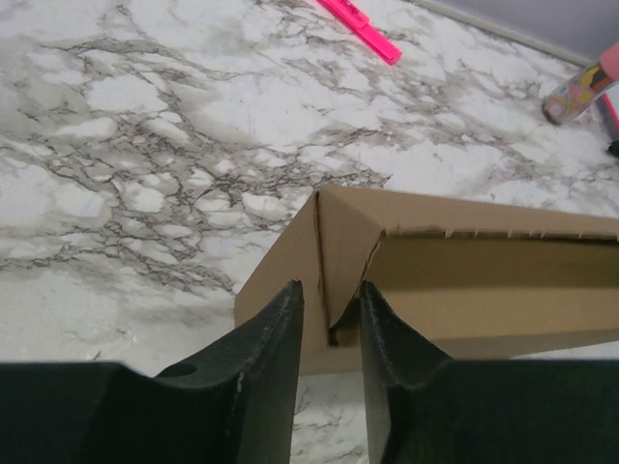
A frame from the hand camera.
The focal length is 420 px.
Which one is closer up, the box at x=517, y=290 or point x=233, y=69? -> The closer one is the box at x=517, y=290.
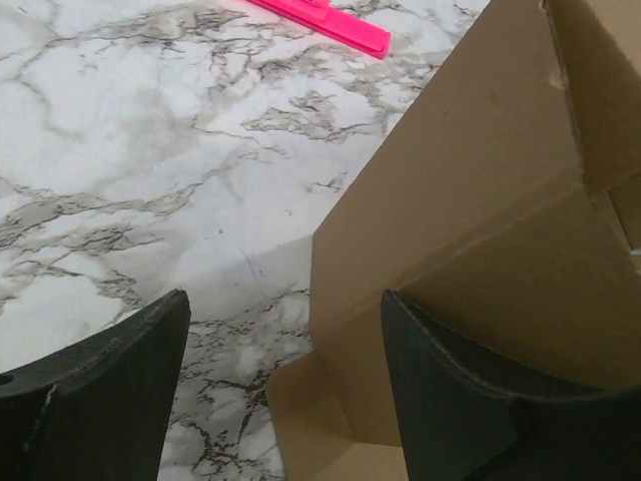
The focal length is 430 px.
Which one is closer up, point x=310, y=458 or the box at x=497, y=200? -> The closer one is the box at x=497, y=200.
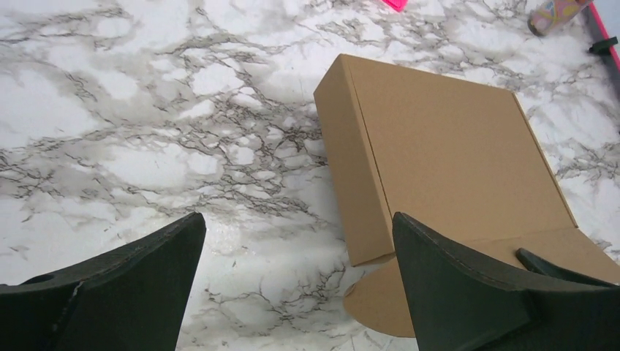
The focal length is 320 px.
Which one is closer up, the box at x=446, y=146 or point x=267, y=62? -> The closer one is the box at x=446, y=146.
